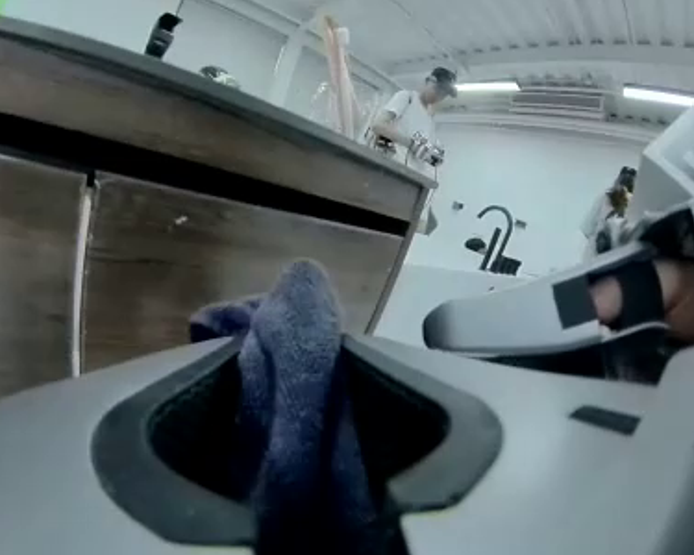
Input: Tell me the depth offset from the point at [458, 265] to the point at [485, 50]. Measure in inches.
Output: 62.5 in
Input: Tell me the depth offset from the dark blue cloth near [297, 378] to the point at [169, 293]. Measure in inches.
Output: 5.0 in
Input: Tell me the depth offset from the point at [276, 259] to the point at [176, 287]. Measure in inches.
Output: -2.2 in
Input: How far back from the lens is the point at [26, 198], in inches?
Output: 4.5 in
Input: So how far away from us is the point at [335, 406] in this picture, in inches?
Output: 4.3 in
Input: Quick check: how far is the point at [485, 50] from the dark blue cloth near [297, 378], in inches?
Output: 167.5 in
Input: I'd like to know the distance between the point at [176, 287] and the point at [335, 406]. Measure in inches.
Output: 7.5 in
